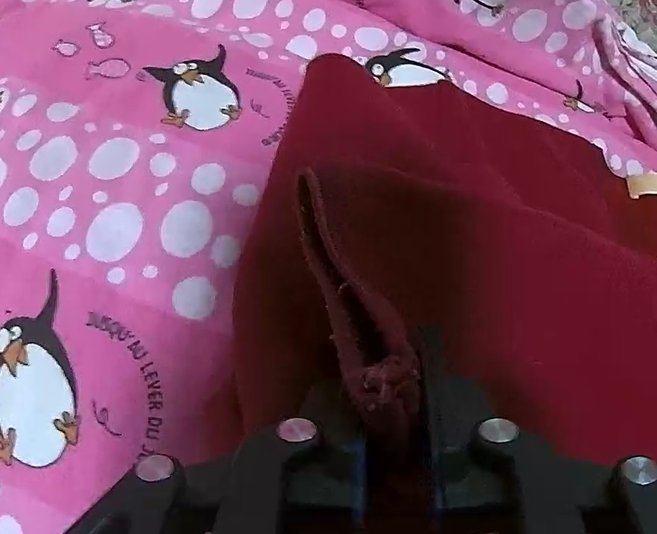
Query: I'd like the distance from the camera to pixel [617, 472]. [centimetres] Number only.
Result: 6.6
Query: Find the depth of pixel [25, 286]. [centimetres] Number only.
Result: 12.7
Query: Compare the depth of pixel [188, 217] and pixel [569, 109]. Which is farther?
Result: pixel [569, 109]
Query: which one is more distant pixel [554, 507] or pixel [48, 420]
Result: pixel [48, 420]
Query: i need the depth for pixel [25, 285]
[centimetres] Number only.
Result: 12.8
